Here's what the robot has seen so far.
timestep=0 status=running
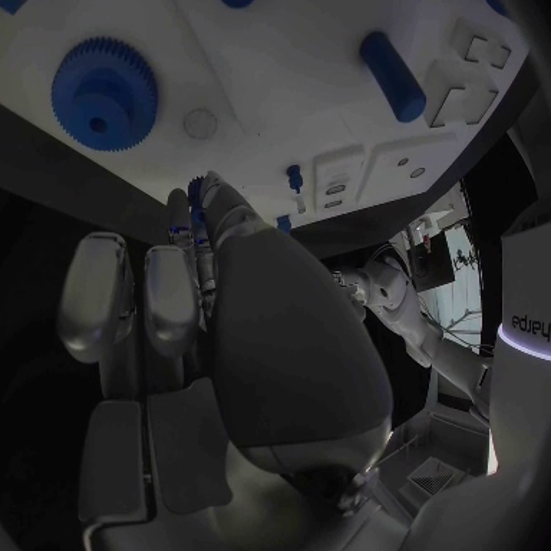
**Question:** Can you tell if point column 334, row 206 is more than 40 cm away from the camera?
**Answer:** no

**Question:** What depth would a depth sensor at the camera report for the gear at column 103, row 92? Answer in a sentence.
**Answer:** The gear at column 103, row 92 lies at roughly 4.7 cm from the camera.

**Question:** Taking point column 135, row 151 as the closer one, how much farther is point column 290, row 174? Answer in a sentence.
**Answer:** The distance from the camera to point column 290, row 174 exceeds that to point column 135, row 151 by 7.5 cm.

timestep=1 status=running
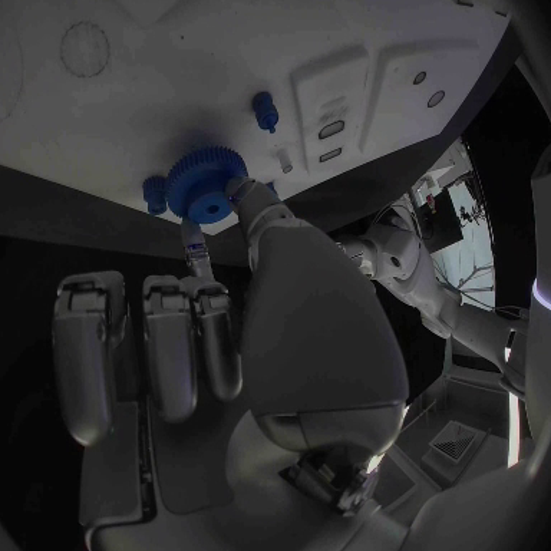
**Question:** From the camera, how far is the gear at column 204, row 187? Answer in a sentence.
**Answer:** The gear at column 204, row 187 is at a depth of 11.6 cm.

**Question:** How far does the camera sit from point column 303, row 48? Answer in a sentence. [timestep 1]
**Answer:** From the lens, point column 303, row 48 is about 7.7 cm away.

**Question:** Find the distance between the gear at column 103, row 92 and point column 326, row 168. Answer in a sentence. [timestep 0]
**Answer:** The real-world distance between the gear at column 103, row 92 and point column 326, row 168 is approximately 18.3 cm.

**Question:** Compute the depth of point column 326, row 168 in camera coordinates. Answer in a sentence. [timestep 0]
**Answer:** Point column 326, row 168 sits 17.7 cm from the camera.

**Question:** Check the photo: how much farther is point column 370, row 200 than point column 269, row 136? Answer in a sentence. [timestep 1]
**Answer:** Measured from the camera, point column 370, row 200 sits behind point column 269, row 136 by 30.1 cm.

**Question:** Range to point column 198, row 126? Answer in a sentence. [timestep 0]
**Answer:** The z-distance from the camera to point column 198, row 126 is 10.9 cm.

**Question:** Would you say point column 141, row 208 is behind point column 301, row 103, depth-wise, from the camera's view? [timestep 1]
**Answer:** yes

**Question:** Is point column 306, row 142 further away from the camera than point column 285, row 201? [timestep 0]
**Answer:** no

